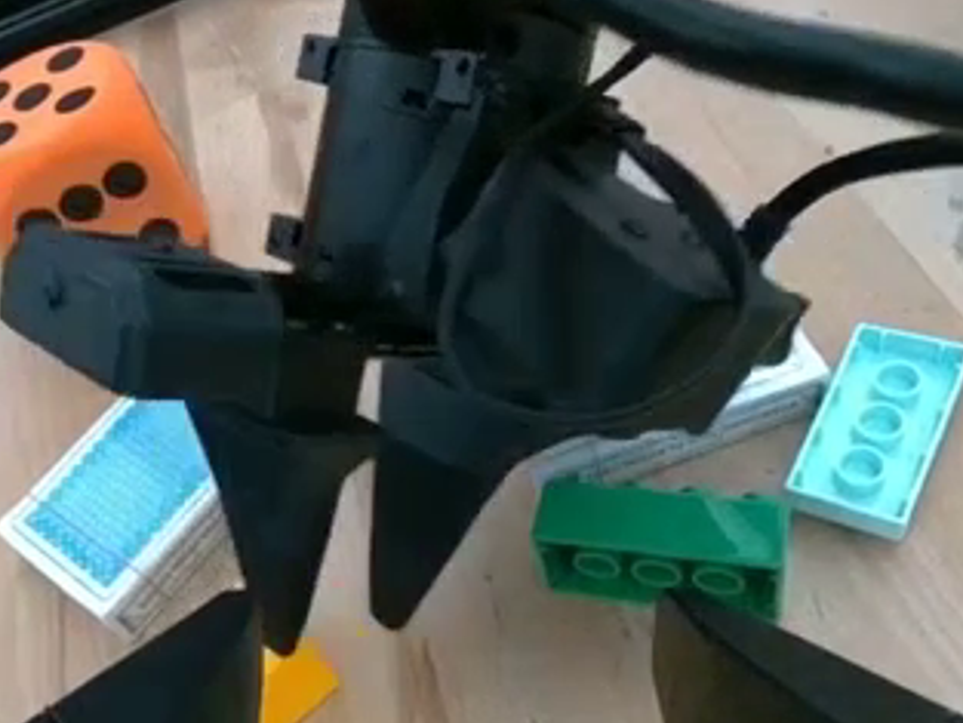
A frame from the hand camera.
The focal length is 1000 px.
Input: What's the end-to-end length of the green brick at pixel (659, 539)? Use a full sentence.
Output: In the real world, the longest dimension of the green brick at pixel (659, 539) is about 6.2 cm.
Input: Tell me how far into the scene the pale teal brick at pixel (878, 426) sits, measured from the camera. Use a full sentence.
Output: The pale teal brick at pixel (878, 426) is at a depth of 28.1 cm.
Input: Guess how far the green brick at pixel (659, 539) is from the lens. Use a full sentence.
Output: The distance from the camera to the green brick at pixel (659, 539) is 25.7 cm.
